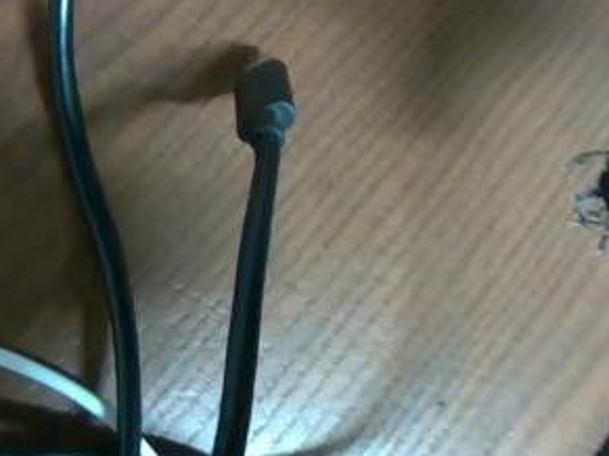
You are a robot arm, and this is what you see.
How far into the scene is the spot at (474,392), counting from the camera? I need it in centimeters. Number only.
17.8
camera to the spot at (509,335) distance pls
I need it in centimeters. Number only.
18.5
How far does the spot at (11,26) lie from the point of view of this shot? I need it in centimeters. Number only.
13.4
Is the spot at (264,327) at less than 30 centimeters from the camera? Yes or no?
yes
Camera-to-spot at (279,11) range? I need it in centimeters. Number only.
15.9
